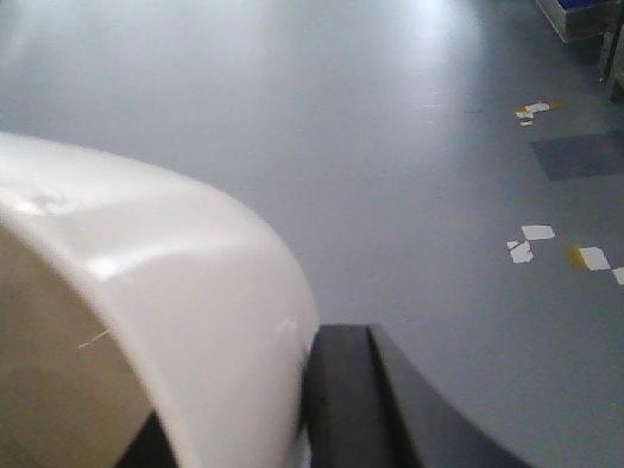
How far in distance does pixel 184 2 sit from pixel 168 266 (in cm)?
274.4

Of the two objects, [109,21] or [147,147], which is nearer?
[147,147]

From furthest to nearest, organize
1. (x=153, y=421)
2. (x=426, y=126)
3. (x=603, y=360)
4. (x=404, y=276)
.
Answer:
1. (x=426, y=126)
2. (x=404, y=276)
3. (x=603, y=360)
4. (x=153, y=421)

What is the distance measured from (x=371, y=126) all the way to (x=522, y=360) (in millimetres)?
853

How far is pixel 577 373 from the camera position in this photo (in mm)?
1205

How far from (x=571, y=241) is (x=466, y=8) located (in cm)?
119.7

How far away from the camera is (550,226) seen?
1470 mm

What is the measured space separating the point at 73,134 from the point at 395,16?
1282mm

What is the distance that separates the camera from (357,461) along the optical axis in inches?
3.45

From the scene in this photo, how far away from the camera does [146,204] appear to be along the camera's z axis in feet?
0.345

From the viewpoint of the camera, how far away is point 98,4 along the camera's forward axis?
8.792 ft

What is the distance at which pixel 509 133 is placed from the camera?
1722mm

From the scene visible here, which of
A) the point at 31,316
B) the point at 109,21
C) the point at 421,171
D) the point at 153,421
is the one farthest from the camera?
the point at 109,21

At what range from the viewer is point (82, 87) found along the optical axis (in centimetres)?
216.0

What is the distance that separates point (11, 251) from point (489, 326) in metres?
1.235

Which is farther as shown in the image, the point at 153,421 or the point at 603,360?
the point at 603,360

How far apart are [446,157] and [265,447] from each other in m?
1.644

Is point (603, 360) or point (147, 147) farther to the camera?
point (147, 147)

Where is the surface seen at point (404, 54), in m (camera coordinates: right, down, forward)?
(0.326, -0.638, 2.070)

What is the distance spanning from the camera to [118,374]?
0.172m

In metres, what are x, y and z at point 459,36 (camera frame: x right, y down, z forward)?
(0.527, -0.712, 2.114)

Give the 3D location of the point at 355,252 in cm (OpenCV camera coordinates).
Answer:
(10.8, 4.5, 146.4)

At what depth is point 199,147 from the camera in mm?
1815
